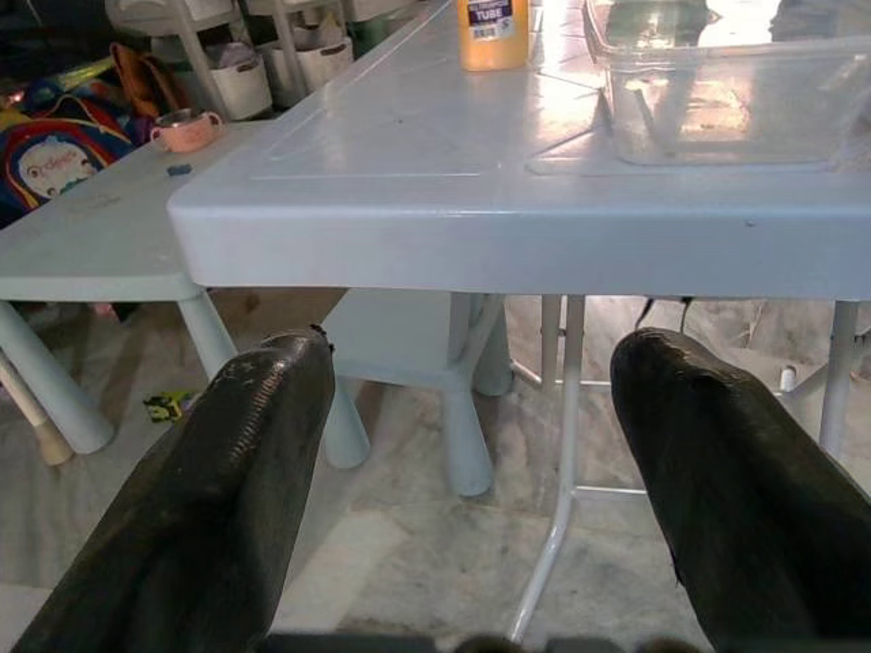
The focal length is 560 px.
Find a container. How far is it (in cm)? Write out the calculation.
Location: (494, 26)
Edges: (459, 35), (528, 35)
Apparent size = 528 - 459 = 69 px
True size ~ 5.2 cm
Depth = focal length * true size / apparent size = 560 * 5.2 / 69 = 42.2 cm
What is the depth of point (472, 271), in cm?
25.1
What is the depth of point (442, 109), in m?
0.36
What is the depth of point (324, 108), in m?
0.40
